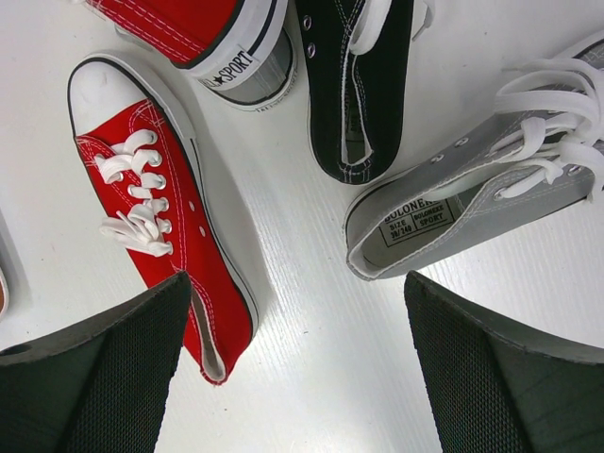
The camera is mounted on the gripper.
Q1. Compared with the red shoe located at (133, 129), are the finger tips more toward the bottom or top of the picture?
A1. Bottom

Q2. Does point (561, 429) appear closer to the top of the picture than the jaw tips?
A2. No

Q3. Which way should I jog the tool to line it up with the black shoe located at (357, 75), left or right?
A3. Right

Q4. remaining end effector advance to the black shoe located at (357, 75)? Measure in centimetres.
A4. About 12.7 cm

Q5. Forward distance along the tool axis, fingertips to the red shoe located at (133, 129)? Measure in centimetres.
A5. About 13.6 cm

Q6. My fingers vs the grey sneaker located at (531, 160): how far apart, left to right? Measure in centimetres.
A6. 12.4 cm right

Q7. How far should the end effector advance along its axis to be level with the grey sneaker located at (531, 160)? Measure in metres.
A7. About 0.069 m

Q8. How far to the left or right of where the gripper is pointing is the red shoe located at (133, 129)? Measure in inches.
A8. 4.4 in left

